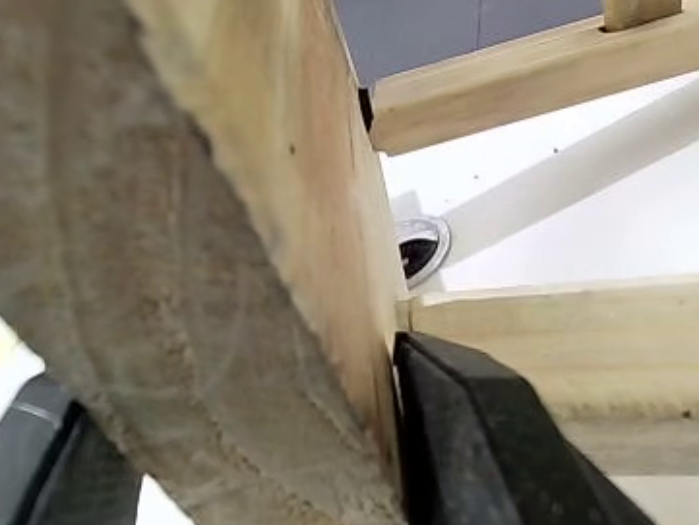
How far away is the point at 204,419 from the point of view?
64 millimetres

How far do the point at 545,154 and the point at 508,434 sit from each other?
0.250 metres

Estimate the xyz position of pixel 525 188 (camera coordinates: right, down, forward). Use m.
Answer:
(0.078, -0.032, 0.279)

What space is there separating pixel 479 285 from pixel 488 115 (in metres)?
0.080

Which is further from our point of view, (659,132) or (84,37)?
(659,132)

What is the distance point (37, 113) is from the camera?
1.84 inches

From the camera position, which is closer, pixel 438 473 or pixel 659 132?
pixel 438 473

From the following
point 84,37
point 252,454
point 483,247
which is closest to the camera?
point 84,37

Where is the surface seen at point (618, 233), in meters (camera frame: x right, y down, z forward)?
(0.099, -0.010, 0.234)

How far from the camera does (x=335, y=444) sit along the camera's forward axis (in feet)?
0.217

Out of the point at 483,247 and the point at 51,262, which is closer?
the point at 51,262

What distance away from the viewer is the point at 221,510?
0.244 feet

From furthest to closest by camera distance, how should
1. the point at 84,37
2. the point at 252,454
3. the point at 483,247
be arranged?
1. the point at 483,247
2. the point at 252,454
3. the point at 84,37

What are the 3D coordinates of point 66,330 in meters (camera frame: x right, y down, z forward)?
(-0.029, 0.007, 0.057)

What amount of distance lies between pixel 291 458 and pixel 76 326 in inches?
1.14

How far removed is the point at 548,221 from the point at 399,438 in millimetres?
192

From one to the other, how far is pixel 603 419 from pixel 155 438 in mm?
71

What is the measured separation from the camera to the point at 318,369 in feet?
0.197

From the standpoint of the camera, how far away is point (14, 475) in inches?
2.20

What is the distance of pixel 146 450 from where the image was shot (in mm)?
67

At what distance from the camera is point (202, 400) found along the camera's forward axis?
6.2 cm

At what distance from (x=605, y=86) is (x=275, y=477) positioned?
254 millimetres

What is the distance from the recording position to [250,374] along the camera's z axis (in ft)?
0.198
